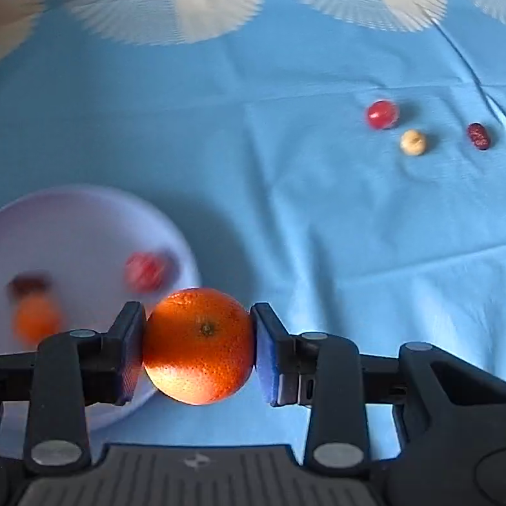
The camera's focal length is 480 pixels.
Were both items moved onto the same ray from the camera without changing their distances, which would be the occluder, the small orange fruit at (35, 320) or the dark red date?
The small orange fruit.
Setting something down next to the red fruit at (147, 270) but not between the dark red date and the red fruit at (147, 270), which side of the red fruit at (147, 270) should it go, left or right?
Left.
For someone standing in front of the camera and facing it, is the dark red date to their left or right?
Left.
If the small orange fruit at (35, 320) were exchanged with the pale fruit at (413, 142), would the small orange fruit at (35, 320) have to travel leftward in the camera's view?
No.
